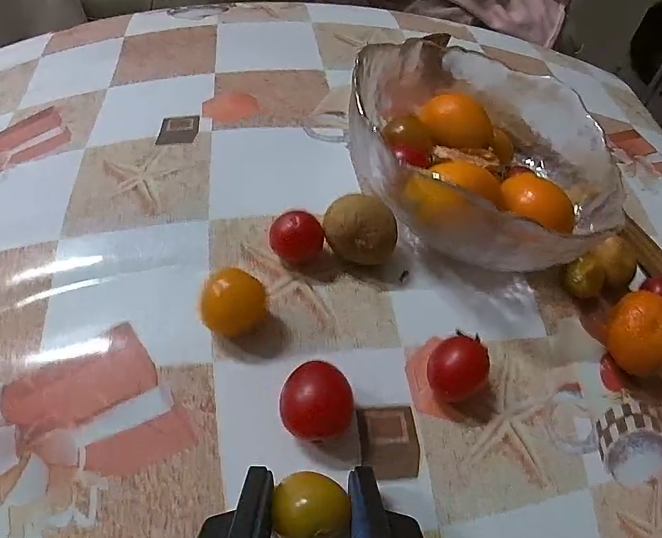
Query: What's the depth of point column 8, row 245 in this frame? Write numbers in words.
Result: one hundred fifty-six millimetres
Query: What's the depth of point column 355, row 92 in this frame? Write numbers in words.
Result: one hundred fifty-seven millimetres
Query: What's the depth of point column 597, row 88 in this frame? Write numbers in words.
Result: three hundred twenty-three millimetres
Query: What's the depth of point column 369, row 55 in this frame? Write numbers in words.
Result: one hundred seventy-three millimetres
